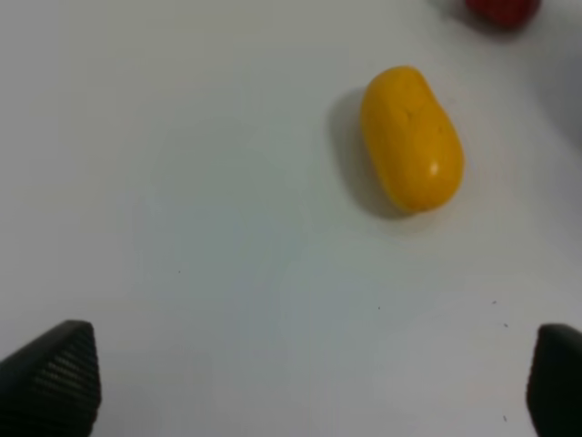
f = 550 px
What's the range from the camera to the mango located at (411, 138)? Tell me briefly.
35.9 centimeters.
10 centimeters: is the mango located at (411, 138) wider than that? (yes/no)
no
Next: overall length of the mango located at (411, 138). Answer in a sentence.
I'd say 10.3 centimeters.
